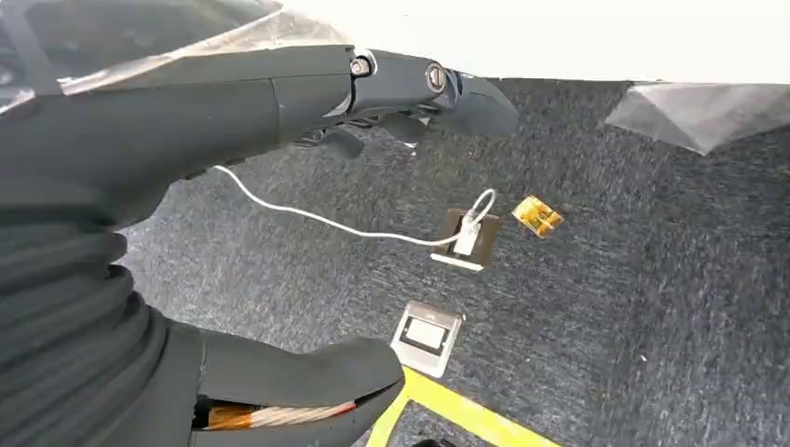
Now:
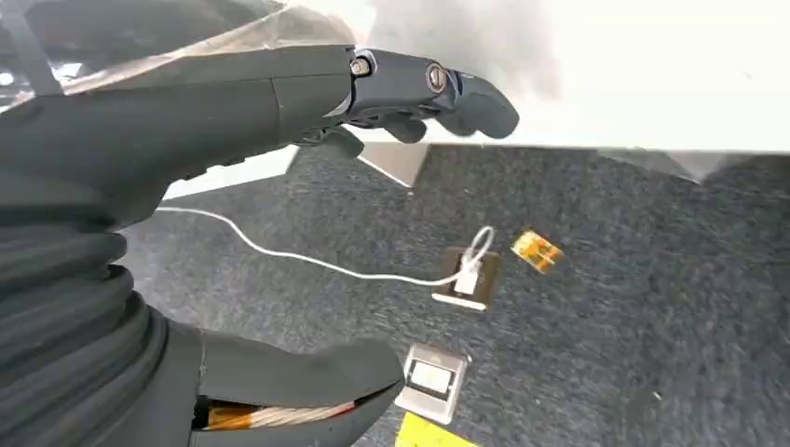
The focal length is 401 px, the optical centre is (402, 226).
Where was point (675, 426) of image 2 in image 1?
[659, 387]
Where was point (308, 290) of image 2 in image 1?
[308, 245]
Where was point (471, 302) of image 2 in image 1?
[469, 263]
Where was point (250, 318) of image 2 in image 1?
[249, 270]
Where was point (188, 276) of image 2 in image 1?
[187, 228]
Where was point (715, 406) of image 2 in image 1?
[698, 370]
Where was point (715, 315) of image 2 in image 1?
[707, 284]
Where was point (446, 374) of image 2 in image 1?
[440, 331]
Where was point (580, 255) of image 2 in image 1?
[580, 222]
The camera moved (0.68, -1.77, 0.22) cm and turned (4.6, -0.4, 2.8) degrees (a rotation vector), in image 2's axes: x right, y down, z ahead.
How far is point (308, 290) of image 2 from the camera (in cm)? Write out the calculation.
Same point in image 1: (308, 245)
Lens distortion: small
Without the rotation = (308, 245) rotated by (-4.6, 0.4, -2.8) degrees = (312, 282)
Disparity in y = 282 − 290 = -8 px, too small to triangulate
Estimated depth ≈ 93.5 cm
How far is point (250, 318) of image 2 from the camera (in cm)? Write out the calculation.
Same point in image 1: (249, 270)
Lens distortion: small
Without the rotation = (249, 270) rotated by (-4.6, 0.4, -2.8) degrees = (253, 310)
Disparity in y = 310 − 318 = -8 px, too small to triangulate
Estimated depth ≈ 97.4 cm
